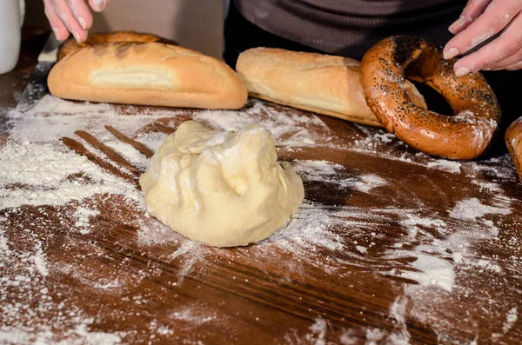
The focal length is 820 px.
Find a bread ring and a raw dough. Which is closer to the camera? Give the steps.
Bread ring: at (420, 119), depth: about 95.8 cm
Raw dough: at (221, 185), depth: about 80.6 cm
Comparison: 80.6 < 95.8
Answer: raw dough
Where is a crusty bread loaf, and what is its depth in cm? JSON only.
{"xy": [147, 76], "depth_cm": 103.4}
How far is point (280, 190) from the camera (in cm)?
82.7
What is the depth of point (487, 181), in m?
0.953
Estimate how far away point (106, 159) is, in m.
0.942
